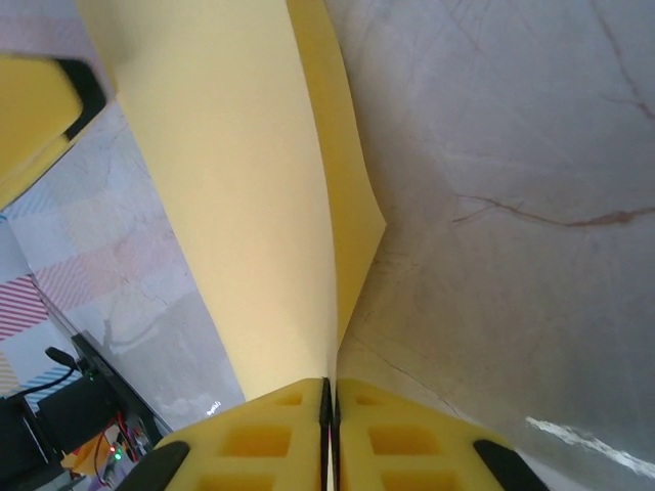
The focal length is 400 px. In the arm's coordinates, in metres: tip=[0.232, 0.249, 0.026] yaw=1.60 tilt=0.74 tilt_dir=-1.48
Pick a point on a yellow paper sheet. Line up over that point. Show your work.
Yellow paper sheet: pixel (239, 148)
Spot straight below the gripper: (377, 354)
Gap right in the picture ≈ -0.045 m
Gap up in the picture ≈ 0.047 m
Picture right, in the arm's axes = (cos(yaw), sin(yaw)) = (cos(1.60), sin(1.60)) = (-0.029, 1.000)
Picture up, in the arm's axes = (-sin(yaw), cos(yaw)) = (-1.000, -0.029)
Move = gap right × picture right + gap up × picture up = -0.045 × (-0.029, 1.000) + 0.047 × (-1.000, -0.029) = (-0.046, -0.046) m
Target = tip + move = (0.232, 0.249) + (-0.046, -0.046) = (0.186, 0.203) m
Distance to move = √((-0.046)² + (-0.046)²) = 0.065 m
Lined up to begin with (within 0.02 m)? 0.065 ≥ 0.02, so no
